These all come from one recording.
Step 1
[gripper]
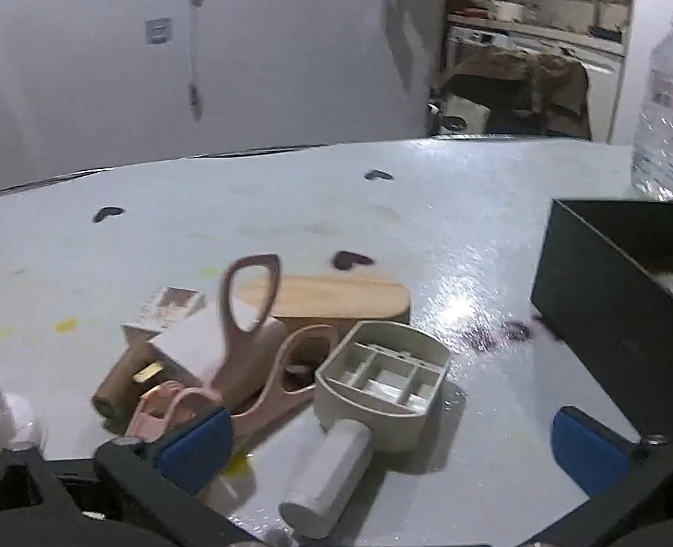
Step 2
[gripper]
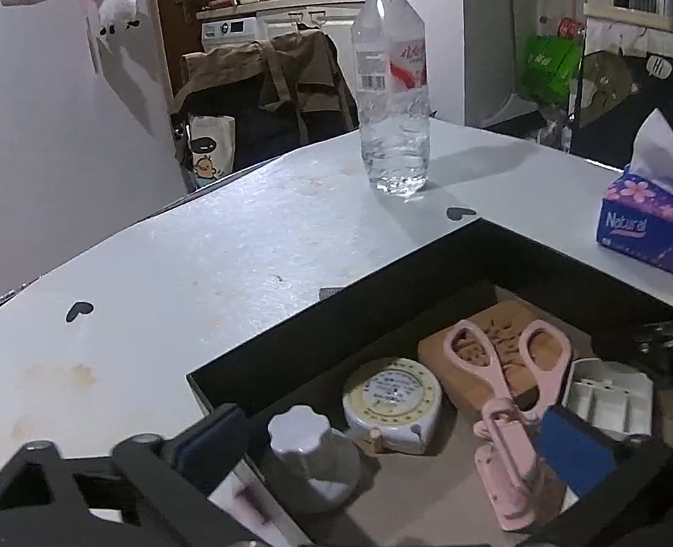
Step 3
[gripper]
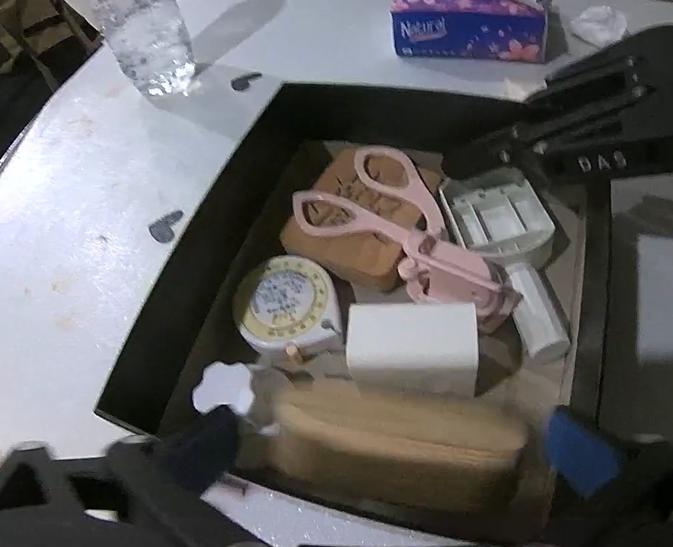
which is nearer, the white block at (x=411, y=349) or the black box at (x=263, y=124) white block
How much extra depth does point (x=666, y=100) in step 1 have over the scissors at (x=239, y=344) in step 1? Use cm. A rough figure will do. 23
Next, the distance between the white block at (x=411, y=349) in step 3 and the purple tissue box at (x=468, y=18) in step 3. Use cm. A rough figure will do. 27
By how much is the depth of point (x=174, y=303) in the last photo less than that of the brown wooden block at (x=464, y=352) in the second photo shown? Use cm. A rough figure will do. 5
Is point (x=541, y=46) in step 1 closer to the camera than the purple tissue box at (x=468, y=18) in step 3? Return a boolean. False
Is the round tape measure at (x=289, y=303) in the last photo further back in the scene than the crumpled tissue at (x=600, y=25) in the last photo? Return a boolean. False
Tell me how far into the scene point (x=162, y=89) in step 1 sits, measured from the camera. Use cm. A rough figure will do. 100
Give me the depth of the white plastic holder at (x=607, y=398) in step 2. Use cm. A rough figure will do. 22
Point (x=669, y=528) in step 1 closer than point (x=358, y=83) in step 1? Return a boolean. True
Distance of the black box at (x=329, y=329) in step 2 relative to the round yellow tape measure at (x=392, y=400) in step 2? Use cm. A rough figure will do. 5
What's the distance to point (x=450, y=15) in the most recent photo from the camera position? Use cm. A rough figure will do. 32
